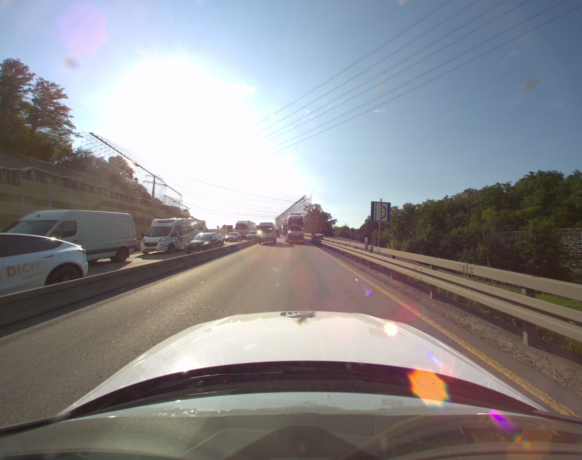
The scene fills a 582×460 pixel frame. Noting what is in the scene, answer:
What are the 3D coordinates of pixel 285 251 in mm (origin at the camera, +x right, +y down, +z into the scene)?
(-703, 1729, 16800)

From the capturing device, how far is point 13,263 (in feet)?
15.2

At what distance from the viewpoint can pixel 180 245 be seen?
1746 cm

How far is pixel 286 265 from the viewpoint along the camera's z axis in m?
9.75

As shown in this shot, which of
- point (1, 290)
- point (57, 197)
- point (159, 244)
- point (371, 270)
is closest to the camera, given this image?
point (1, 290)

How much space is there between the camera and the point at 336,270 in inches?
328

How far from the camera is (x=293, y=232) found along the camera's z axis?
83.5 feet

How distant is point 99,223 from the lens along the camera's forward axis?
10.6 metres

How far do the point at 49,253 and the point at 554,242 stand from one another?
68007 mm

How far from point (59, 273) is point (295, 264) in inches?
294

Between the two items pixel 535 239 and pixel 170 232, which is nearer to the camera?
pixel 170 232

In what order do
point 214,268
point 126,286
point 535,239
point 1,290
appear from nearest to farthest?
point 1,290 < point 126,286 < point 214,268 < point 535,239

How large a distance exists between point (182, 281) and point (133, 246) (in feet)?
26.6

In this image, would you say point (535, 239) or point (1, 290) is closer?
point (1, 290)

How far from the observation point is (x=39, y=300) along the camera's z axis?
421 cm

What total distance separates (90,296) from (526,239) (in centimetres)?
6685

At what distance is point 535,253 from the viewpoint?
4383cm

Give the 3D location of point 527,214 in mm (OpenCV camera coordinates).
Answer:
(85546, -5026, 79946)

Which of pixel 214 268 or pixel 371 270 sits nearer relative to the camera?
pixel 371 270

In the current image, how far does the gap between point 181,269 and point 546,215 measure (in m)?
112

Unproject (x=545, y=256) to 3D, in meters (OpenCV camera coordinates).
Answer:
(49.21, 5.30, 42.79)

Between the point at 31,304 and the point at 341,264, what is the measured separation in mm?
9061

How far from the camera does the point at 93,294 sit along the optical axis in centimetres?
527
